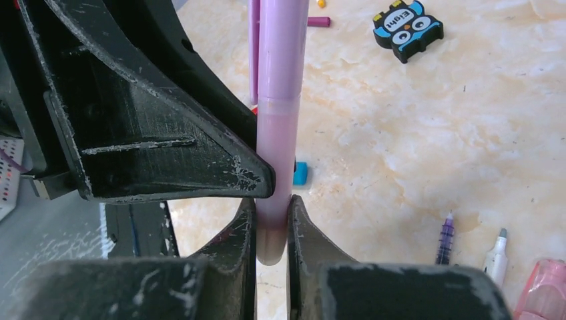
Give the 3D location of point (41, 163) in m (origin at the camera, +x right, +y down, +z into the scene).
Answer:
(-0.101, 0.000, 0.120)

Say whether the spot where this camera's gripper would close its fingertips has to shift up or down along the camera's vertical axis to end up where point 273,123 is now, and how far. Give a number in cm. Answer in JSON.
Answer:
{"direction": "up", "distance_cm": 3.4}

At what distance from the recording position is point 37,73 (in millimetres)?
110

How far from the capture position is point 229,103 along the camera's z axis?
5.15 inches

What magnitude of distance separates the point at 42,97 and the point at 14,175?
777 mm

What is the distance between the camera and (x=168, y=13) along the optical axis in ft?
0.453

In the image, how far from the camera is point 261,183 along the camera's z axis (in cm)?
10.9

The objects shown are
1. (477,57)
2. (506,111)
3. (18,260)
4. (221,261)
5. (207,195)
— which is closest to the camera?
(221,261)

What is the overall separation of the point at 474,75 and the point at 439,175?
0.343 feet

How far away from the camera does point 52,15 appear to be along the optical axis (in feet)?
0.333

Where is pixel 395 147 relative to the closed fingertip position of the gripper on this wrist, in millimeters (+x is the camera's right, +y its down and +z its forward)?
(113, -34, 130)

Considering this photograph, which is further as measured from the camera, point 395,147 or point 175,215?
point 175,215

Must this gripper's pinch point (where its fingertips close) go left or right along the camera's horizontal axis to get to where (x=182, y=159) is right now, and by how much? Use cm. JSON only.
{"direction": "left", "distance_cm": 3.6}

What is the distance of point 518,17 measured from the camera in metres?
0.269

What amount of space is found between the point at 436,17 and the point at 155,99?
12.84 inches

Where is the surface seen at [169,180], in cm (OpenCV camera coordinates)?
(-4.8, 0.8, 12.2)

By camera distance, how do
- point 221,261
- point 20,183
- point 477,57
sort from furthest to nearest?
point 20,183
point 477,57
point 221,261

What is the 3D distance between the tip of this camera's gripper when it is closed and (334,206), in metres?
0.149

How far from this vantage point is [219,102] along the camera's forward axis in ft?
0.430

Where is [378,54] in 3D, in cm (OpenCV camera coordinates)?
(10.9, -12.4, 33.0)

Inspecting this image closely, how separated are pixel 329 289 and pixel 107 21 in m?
0.123

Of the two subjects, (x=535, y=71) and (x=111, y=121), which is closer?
(x=111, y=121)

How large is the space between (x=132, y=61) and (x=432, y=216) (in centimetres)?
24.0

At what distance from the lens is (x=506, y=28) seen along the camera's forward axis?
271mm

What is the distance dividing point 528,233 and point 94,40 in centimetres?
28.1

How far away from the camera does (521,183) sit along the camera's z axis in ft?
0.717

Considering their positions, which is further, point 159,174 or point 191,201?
point 191,201
